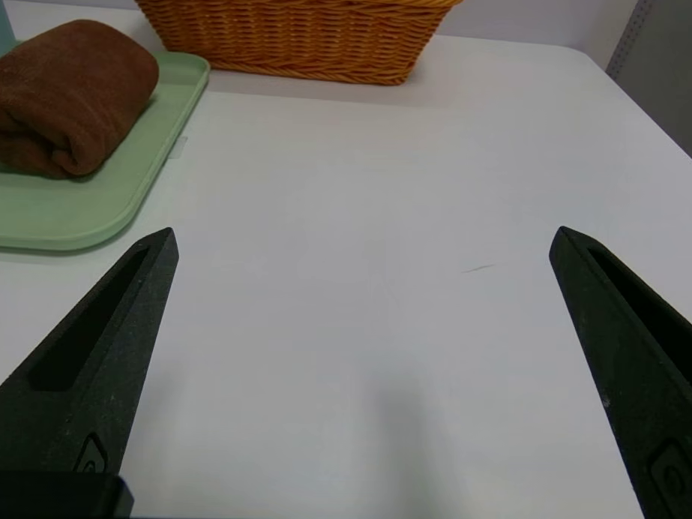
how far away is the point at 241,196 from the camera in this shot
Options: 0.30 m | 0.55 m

0.30 m

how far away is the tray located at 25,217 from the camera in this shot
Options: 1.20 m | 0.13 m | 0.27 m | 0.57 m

0.27 m

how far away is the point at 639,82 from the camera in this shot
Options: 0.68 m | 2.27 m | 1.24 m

0.68 m

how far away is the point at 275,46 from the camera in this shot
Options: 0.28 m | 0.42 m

0.42 m

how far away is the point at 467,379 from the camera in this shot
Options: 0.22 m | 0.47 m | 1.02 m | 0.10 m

0.22 m

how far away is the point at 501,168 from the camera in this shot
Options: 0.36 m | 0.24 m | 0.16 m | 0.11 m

0.36 m

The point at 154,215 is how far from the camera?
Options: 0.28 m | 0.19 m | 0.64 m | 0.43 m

0.28 m

